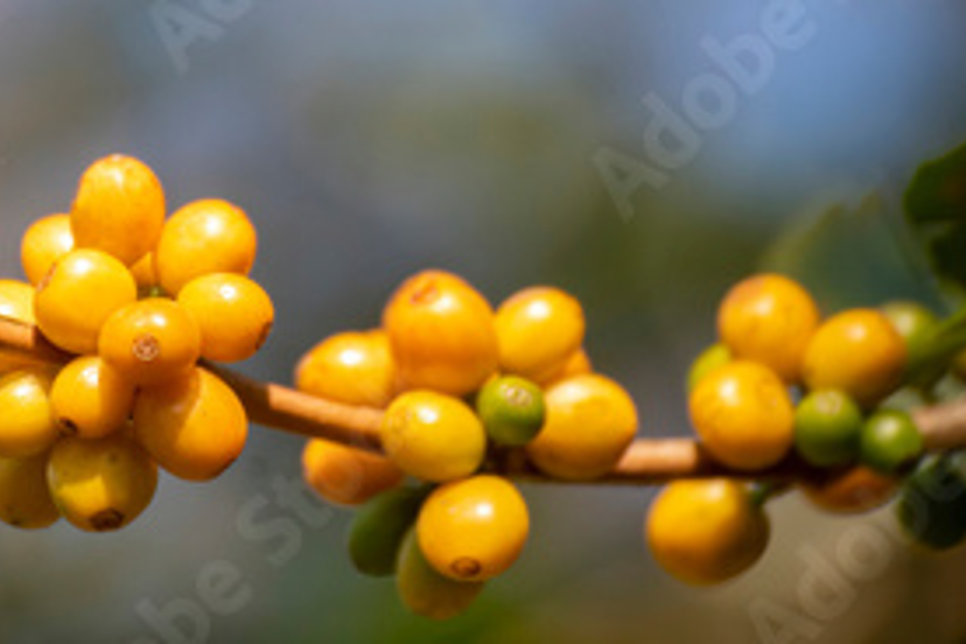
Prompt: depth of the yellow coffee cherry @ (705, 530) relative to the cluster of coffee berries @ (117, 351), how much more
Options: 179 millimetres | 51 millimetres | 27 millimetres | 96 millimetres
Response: 51 millimetres

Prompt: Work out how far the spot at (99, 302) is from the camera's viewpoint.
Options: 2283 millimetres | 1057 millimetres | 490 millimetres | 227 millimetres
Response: 227 millimetres

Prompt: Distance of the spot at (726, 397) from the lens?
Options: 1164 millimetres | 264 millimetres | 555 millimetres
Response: 264 millimetres

